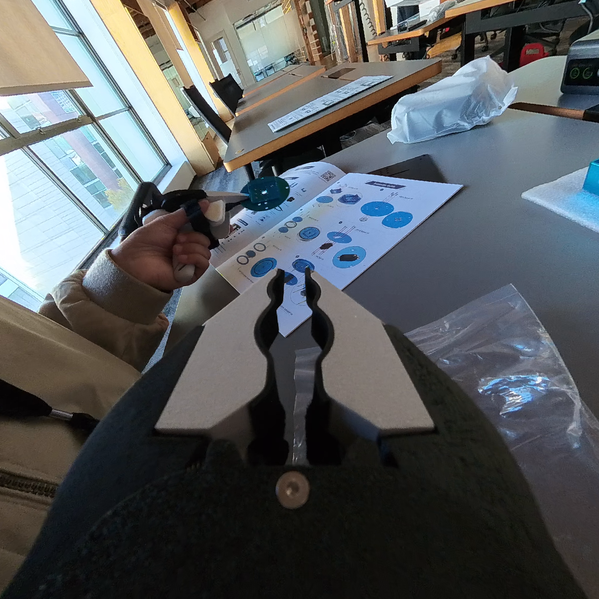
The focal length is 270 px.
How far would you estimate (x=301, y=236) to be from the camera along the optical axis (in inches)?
15.59

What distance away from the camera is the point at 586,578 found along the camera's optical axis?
0.113m

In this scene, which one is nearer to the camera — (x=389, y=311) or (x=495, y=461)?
(x=495, y=461)

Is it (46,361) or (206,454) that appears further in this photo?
(46,361)

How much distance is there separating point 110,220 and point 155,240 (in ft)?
9.762

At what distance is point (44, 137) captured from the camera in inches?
87.26

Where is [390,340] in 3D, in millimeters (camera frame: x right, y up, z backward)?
(30, -13, -89)

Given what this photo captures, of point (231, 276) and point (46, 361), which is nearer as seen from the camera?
point (46, 361)

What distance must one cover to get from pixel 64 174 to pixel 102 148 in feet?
2.847

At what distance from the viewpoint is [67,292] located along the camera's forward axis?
34.0 cm

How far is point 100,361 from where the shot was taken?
0.300 metres

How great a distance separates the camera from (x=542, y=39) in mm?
2159

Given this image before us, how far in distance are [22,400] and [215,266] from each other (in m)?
0.272

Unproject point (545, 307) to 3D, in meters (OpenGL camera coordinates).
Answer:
(0.177, -0.006, -0.197)

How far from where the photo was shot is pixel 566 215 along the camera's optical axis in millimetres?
246

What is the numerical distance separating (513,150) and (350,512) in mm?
464

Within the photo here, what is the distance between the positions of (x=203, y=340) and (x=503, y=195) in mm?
352

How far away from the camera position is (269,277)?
0.123 m

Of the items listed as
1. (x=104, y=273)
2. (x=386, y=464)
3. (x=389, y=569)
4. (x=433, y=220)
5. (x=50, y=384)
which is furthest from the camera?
(x=104, y=273)

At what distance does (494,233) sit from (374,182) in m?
0.209

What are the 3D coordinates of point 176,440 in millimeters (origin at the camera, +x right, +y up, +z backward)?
(-28, -32, -61)

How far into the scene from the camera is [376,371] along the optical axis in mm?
78

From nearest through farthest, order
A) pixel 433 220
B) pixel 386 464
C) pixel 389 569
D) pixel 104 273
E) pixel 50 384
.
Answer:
pixel 389 569, pixel 386 464, pixel 50 384, pixel 433 220, pixel 104 273
